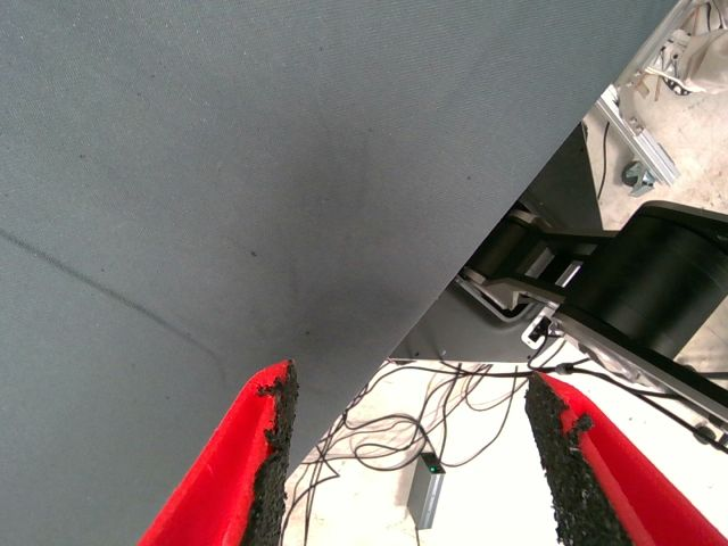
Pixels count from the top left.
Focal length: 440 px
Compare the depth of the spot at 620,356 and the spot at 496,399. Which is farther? Farther: the spot at 496,399
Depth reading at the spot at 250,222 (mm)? The camera is 191 mm from the spot at 250,222.
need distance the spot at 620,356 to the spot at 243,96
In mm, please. It comes to 408 mm.
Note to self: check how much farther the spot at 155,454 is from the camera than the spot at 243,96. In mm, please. The spot at 155,454 sits 33 mm further back.
